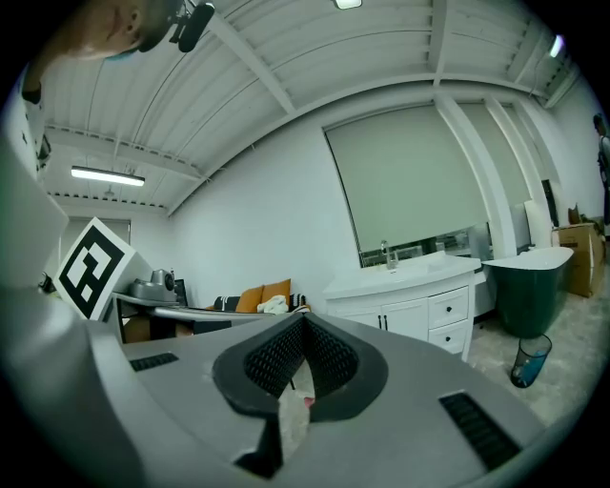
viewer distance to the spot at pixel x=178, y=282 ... 219cm.
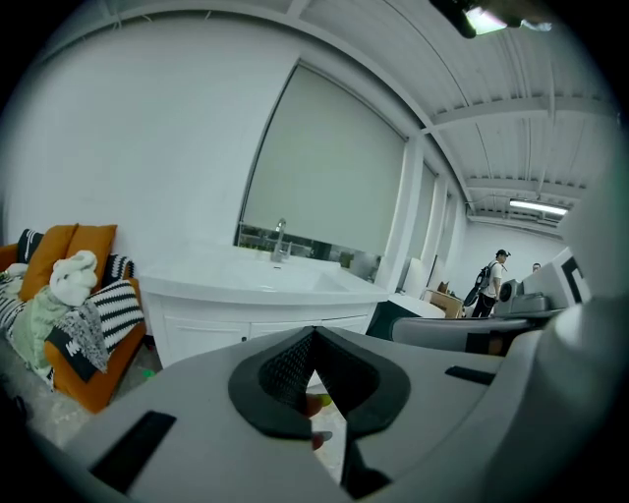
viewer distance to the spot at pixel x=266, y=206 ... 103cm.
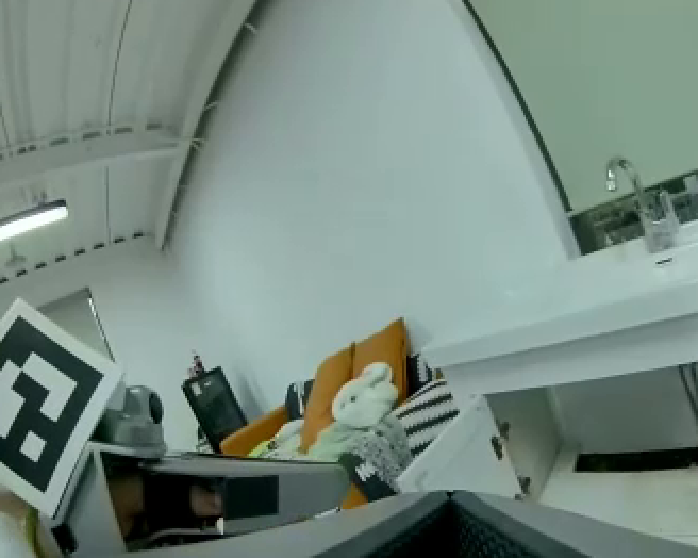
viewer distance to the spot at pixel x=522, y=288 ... 93cm.
